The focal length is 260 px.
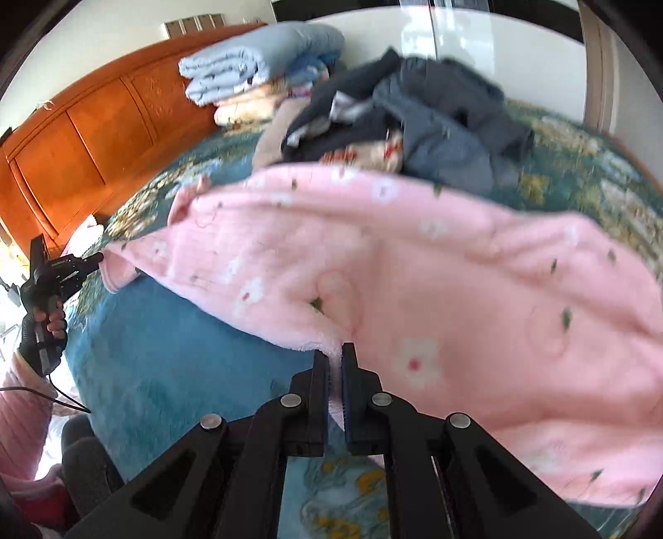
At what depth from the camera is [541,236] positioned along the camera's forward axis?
18.5cm

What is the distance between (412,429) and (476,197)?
335mm

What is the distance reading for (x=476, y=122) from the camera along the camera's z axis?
25.8cm

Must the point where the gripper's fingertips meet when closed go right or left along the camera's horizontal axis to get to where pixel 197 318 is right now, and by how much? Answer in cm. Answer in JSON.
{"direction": "left", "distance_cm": 14.8}

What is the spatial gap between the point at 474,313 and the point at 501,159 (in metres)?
0.30

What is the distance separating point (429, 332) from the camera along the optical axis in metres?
0.16

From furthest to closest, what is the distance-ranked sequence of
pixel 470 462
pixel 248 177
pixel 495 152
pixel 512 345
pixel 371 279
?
pixel 248 177 → pixel 495 152 → pixel 371 279 → pixel 512 345 → pixel 470 462

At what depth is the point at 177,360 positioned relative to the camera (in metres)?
0.22

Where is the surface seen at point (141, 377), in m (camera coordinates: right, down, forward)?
(-0.215, 0.104, 0.217)

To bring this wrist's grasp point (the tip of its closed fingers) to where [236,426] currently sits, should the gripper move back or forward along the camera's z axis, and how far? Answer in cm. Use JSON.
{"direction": "back", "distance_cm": 6.2}

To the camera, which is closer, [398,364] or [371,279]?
[398,364]

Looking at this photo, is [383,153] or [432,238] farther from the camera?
[383,153]

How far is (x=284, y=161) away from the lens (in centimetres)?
36.4

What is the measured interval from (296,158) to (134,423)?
41.1 centimetres

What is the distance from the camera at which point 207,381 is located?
0.20m

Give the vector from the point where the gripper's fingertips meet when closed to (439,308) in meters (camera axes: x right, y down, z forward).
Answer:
(0.076, -0.020, 0.040)

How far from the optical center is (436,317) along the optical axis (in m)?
0.17

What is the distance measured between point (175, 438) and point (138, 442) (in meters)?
0.06

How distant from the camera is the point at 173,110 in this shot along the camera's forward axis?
2.388 ft

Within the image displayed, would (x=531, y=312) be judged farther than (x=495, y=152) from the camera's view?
No

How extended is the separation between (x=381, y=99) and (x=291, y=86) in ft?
2.48

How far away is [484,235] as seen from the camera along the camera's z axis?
20.8cm

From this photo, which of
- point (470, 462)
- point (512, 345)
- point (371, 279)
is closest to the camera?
point (470, 462)

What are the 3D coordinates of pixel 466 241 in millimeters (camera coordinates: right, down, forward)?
(125, -40, 209)

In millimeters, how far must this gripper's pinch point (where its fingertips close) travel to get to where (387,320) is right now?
58

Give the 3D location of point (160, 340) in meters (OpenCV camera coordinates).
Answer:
(-0.200, 0.064, 0.246)
